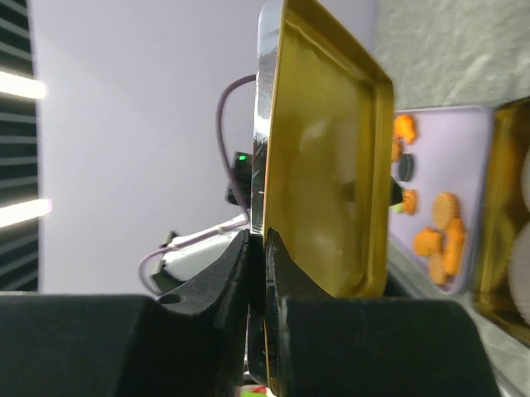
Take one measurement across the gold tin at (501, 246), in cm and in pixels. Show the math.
Actual span ~ 17.1 cm
Edges: (501, 107), (501, 327)
Span in pixels = 327 - 107 = 220 px
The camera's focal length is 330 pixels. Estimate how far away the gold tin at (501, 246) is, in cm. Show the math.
Distance from the camera = focal length * actual span / span in pixels = 330 * 17.1 / 220 = 25.7 cm
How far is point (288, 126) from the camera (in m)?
0.160
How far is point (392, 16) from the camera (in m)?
0.658
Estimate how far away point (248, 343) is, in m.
0.122
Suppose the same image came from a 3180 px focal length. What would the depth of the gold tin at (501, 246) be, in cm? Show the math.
Distance from the camera = focal length * actual span / span in pixels = 3180 * 17.1 / 220 = 247.2 cm
